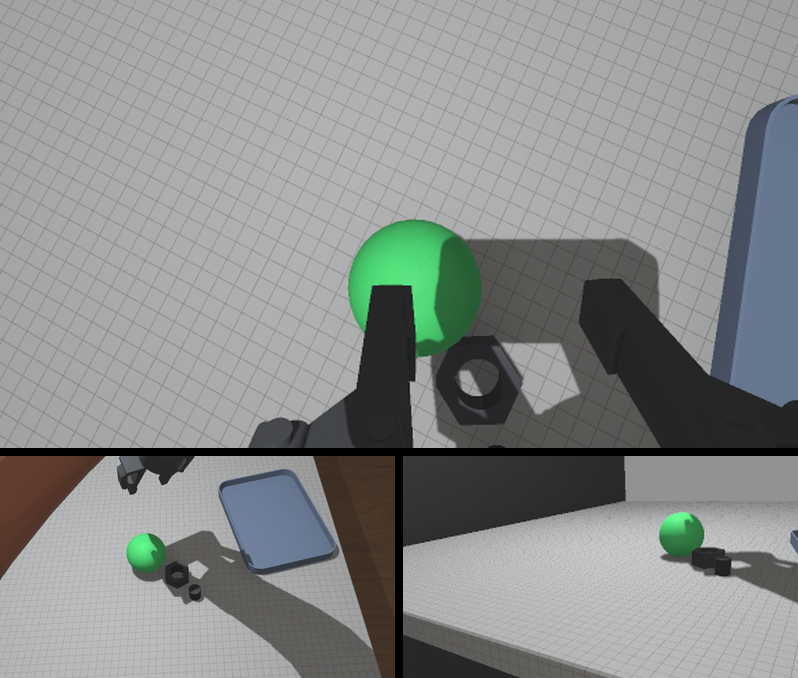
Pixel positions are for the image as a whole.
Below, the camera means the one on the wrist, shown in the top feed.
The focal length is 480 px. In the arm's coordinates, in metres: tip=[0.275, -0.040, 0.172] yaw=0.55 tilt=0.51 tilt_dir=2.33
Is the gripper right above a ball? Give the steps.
Ball: pixel (429, 276)
Spot straight below the gripper: (470, 266)
Offset right in the picture ≈ -0.020 m
Offset up in the picture ≈ -0.003 m
Picture right, in the arm's axes = (cos(yaw), sin(yaw)) = (cos(0.55), sin(0.55)) = (0.853, 0.523)
Picture up, in the arm's axes = (-sin(yaw), cos(yaw)) = (-0.523, 0.853)
Move = offset right * picture right + offset up * picture up = -0.020 * (0.853, 0.523) + (-0.003) * (-0.523, 0.853) = (-0.015, -0.013) m
Target = tip + move = (0.275, -0.040) + (-0.015, -0.013) = (0.260, -0.053) m
Length of the move = sqrt((-0.015)^2 + (-0.013)^2) = 0.01985 m
Lined up (within 0.02 m)? 0.01985 < 0.02, so yes
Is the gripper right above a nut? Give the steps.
Nut: pixel (489, 402)
Spot straight below the gripper: (470, 266)
Offset right in the picture ≈ 0.008 m
Offset up in the picture ≈ -0.072 m
Picture right, in the arm's axes = (cos(yaw), sin(yaw)) = (cos(0.55), sin(0.55)) = (0.853, 0.523)
Picture up, in the arm's axes = (-sin(yaw), cos(yaw)) = (-0.523, 0.853)
Move = offset right * picture right + offset up * picture up = 0.008 * (0.853, 0.523) + (-0.072) * (-0.523, 0.853) = (0.044, -0.057) m
Target = tip + move = (0.275, -0.040) + (0.044, -0.057) = (0.319, -0.097) m
Length of the move = sqrt(0.044^2 + (-0.057)^2) = 0.072 m
Lined up (within 0.02 m)? 0.072 >= 0.02, so no
